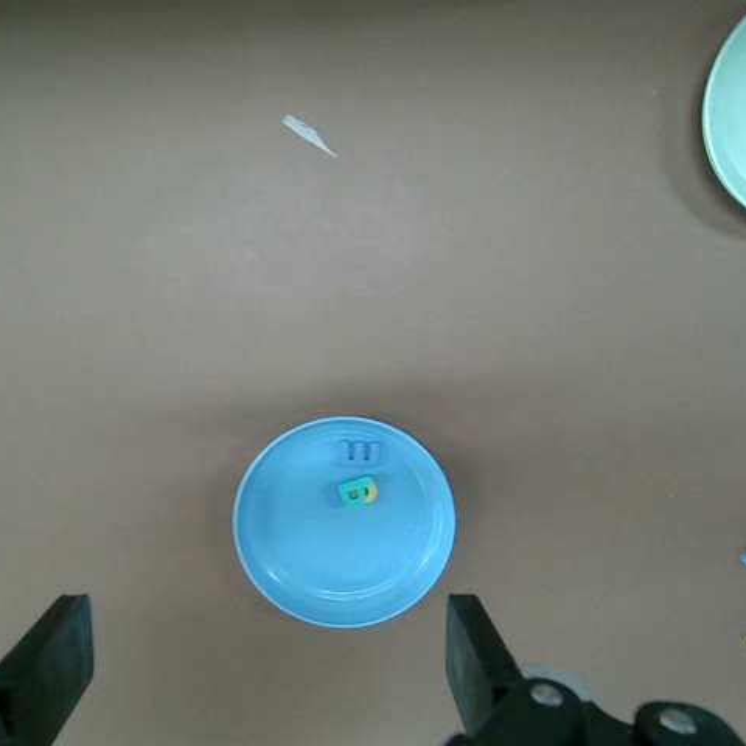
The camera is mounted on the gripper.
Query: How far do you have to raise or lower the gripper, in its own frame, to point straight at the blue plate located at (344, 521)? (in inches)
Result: You'd move 4.1 inches down.
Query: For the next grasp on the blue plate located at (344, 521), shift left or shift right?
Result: Right, no doubt.
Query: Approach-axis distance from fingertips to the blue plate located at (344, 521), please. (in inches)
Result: 15.2 inches from the fingertips.
